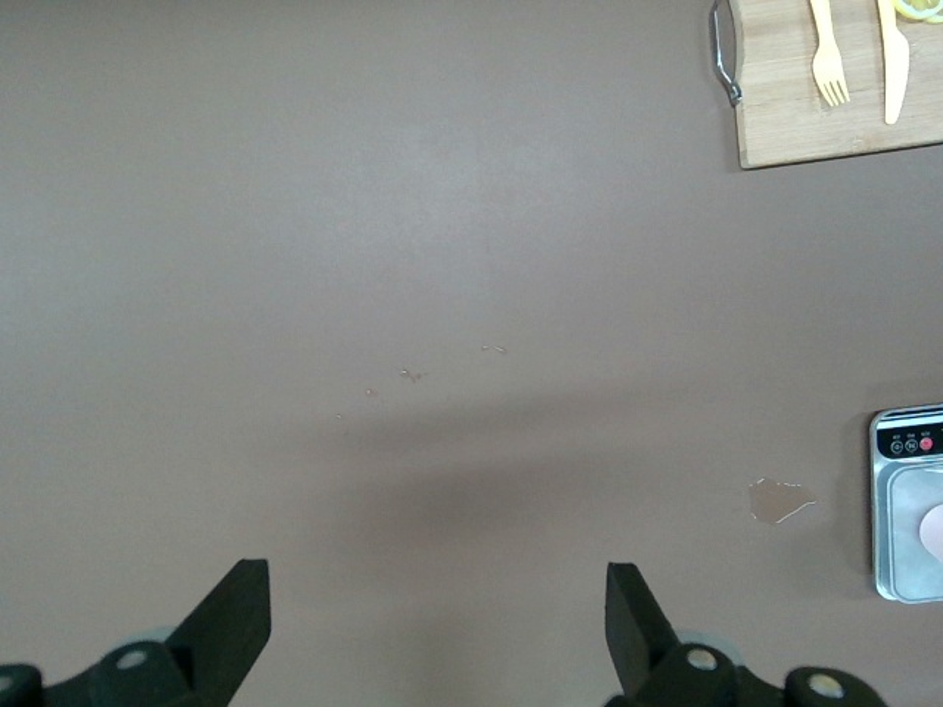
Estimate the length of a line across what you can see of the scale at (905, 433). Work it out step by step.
Physical size: about 19.5 cm
Edge pixels: (906, 408), (906, 601)
Size in pixels = 601 - 408 = 193 px
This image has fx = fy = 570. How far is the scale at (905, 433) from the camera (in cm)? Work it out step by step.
Depth = focal length * physical size / size in pixels = 570 * 19.5 / 193 = 57.6 cm
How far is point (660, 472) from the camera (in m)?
0.59
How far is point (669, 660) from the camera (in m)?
0.10
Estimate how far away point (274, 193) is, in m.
0.55
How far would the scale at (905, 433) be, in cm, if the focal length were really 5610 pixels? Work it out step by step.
Depth = focal length * physical size / size in pixels = 5610 * 19.5 / 193 = 566.8 cm
